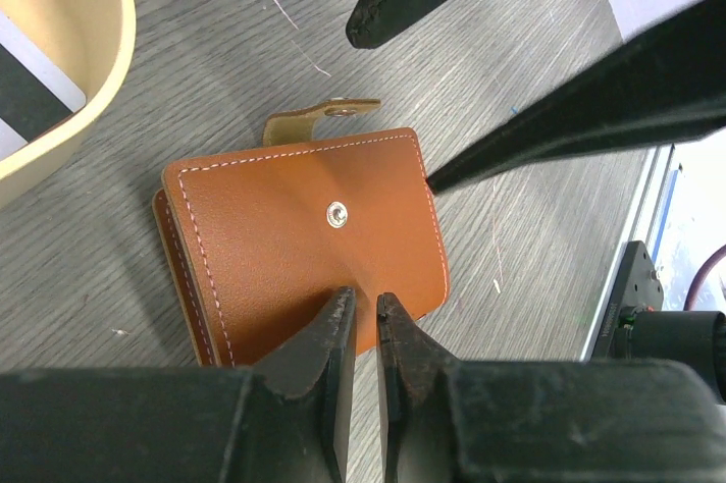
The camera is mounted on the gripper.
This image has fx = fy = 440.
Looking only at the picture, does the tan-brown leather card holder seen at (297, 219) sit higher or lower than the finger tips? higher
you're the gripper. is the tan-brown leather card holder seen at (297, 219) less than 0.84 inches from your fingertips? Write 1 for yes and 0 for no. 0
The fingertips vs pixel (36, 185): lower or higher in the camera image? lower
